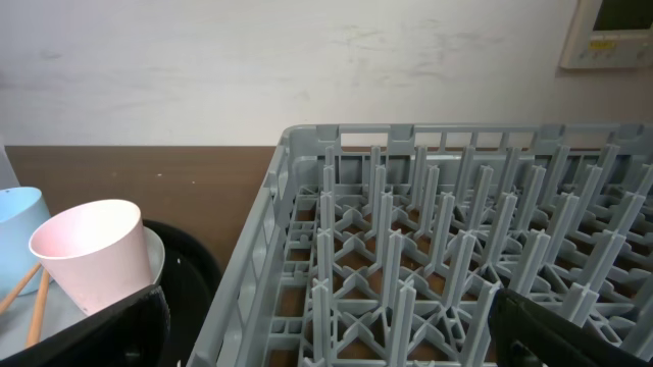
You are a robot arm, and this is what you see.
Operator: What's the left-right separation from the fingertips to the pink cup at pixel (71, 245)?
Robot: left: 21.8 centimetres
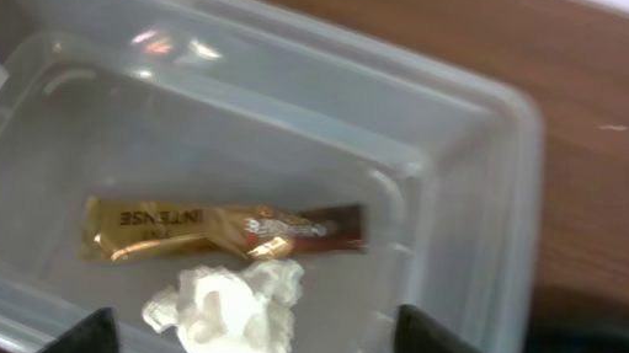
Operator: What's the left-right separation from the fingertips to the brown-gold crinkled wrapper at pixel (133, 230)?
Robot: left: 7.8 centimetres
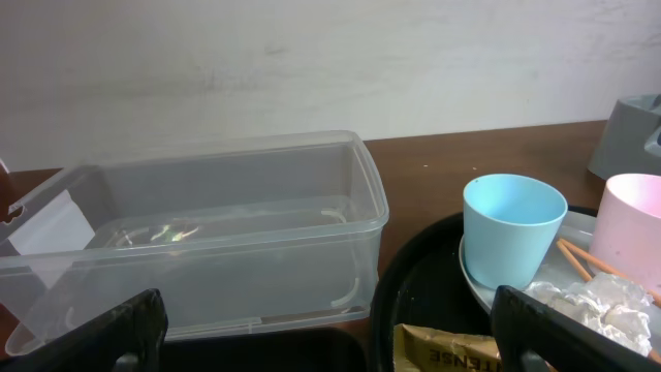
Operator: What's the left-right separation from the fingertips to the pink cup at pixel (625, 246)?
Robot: right: 23.2 centimetres
